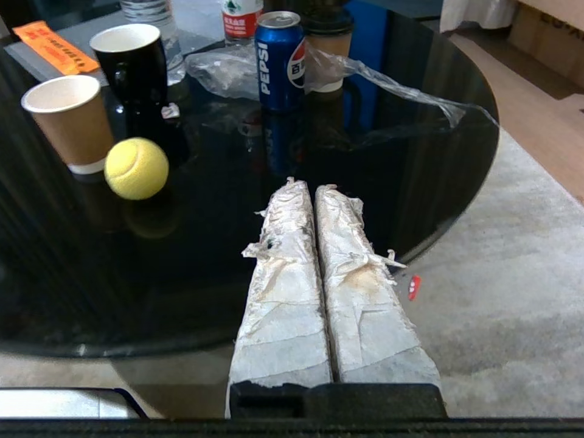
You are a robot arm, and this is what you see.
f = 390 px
Operator: Which object, the spot at 359,55 or the spot at 575,239, has more distance to the camera?
Robot: The spot at 575,239
Operator: Which object, the carpet at 525,292 or the spot at 553,100, has more distance to the camera?
Robot: The spot at 553,100
Operator: Which object, the spot at 435,53 or the spot at 99,326, has more distance to the camera?
Robot: The spot at 435,53
